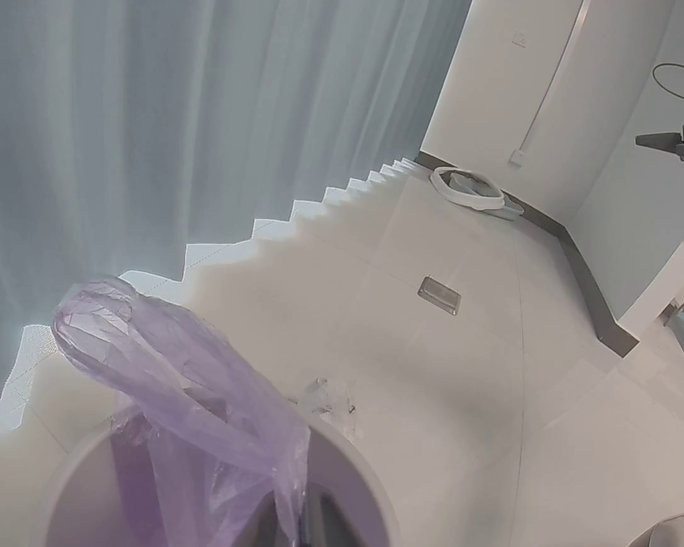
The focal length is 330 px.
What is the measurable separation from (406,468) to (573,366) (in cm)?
70.1

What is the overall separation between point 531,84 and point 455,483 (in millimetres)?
1994

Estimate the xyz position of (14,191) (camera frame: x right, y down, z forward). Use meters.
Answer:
(-0.397, -0.121, 0.281)

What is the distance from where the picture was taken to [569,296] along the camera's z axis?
124.1cm

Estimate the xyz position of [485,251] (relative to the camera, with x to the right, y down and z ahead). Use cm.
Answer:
(57.6, -9.6, 128.2)

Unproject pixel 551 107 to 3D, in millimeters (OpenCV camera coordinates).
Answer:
(1183, -947, 1613)

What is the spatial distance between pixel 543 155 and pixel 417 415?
1830 millimetres

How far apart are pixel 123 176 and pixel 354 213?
0.85 metres

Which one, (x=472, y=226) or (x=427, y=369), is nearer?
(x=427, y=369)

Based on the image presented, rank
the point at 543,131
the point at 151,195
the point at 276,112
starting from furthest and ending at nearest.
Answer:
1. the point at 543,131
2. the point at 276,112
3. the point at 151,195

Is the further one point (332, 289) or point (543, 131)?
point (543, 131)

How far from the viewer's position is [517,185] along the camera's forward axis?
1.88m

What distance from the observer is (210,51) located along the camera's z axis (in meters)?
0.44

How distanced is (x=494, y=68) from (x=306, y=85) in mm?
1493

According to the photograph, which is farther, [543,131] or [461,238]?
[543,131]

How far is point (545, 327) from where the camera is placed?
3.200 ft

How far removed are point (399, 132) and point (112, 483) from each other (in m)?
1.56

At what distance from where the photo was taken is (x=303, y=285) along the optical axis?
2.605 ft

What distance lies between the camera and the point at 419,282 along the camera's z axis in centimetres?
94.5

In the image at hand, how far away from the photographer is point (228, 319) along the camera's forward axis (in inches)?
25.36

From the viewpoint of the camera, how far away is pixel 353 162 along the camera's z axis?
1139 mm

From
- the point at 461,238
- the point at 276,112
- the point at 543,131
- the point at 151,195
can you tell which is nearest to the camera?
the point at 151,195

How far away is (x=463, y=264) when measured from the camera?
1124 millimetres
